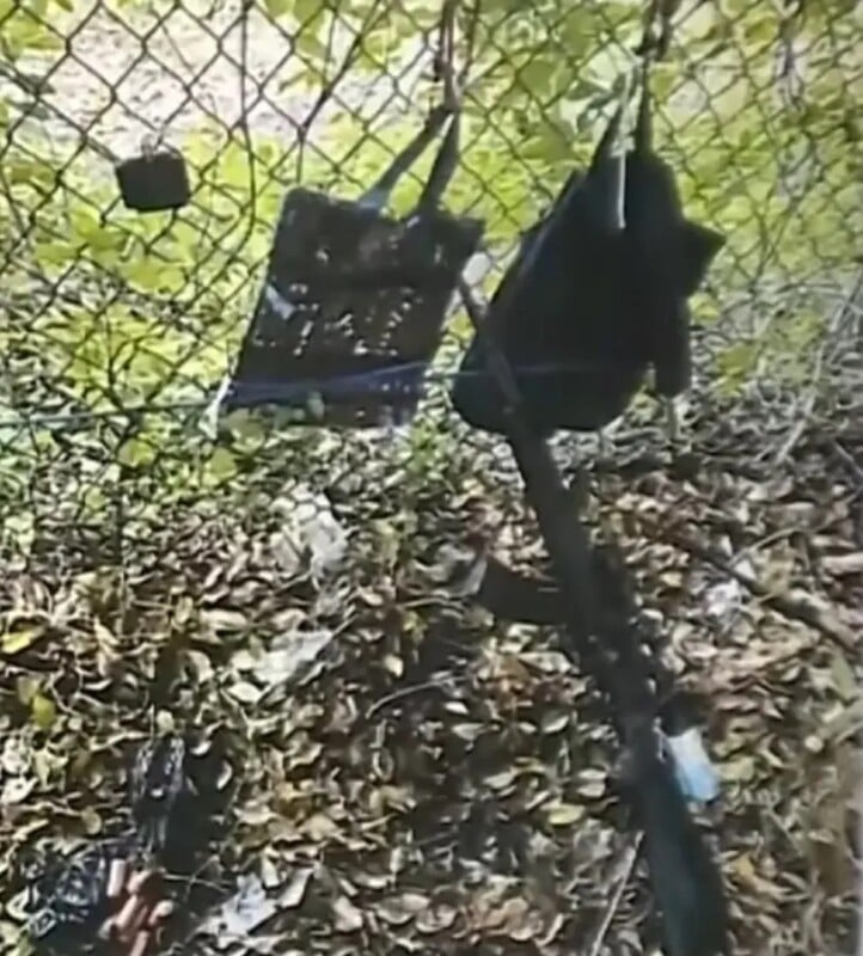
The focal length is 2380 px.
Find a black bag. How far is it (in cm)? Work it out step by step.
Position in the image: (356, 299)
Opposite edges: (292, 416), (457, 115)
Span in pixels = sqrt((457 - 292)**2 + (416 - 115)**2) = 343 px
Physical span ~ 37.4 cm
Depth = focal length * physical span / span in pixels = 2380 * 37.4 / 343 = 259.5 cm
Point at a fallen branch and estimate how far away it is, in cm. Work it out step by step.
Position in the image: (764, 593)
Opposite edges: (637, 516), (855, 641)
Span in pixels = sqrt((855 - 637)**2 + (641 - 516)**2) = 251 px
Physical span ~ 29.0 cm
Depth = focal length * physical span / span in pixels = 2380 * 29.0 / 251 = 275.0 cm
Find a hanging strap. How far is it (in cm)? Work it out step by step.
Position in the image: (404, 160)
Opposite edges: (366, 208), (446, 108)
Span in pixels = sqrt((446 - 366)**2 + (208 - 108)**2) = 128 px
Physical span ~ 13.8 cm
Depth = focal length * physical span / span in pixels = 2380 * 13.8 / 128 = 256.6 cm
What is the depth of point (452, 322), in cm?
262.6
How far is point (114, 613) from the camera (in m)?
2.61
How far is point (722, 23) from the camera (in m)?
2.58
